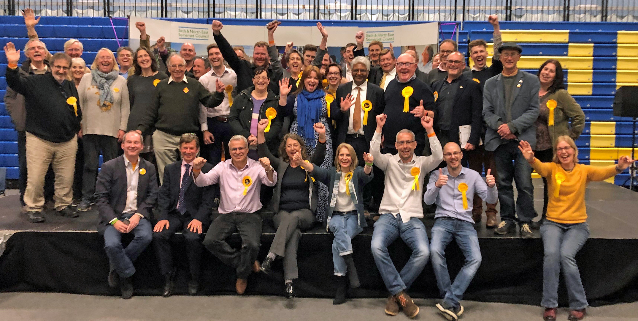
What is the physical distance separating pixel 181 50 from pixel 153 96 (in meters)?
1.05

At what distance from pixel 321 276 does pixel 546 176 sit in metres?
1.85

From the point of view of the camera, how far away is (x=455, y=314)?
3.24m

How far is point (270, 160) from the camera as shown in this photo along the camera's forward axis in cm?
387

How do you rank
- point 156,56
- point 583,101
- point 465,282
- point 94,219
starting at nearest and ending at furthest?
point 465,282 → point 94,219 → point 156,56 → point 583,101

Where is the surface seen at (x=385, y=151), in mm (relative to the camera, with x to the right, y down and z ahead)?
(564, -73, 3998)

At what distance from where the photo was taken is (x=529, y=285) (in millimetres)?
3605

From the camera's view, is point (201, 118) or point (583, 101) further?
point (583, 101)

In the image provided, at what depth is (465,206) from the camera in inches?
137

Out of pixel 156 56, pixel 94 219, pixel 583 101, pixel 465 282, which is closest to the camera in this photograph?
pixel 465 282

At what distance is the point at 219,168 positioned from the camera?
145 inches

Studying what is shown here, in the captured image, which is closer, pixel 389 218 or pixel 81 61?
pixel 389 218

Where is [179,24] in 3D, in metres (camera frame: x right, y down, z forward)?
(-1.96, -1.92, 6.69)

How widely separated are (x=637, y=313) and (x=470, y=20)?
6390mm

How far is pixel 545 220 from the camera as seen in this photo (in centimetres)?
356

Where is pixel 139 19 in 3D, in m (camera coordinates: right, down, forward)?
(-2.38, -1.87, 6.30)

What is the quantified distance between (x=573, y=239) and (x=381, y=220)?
1.34 metres

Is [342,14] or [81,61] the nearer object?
[81,61]

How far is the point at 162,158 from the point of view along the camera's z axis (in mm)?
4164

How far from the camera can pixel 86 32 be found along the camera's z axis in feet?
26.0

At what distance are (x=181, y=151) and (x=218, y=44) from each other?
1286 mm

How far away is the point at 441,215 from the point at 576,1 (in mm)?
6966

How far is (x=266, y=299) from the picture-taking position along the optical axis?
362 centimetres
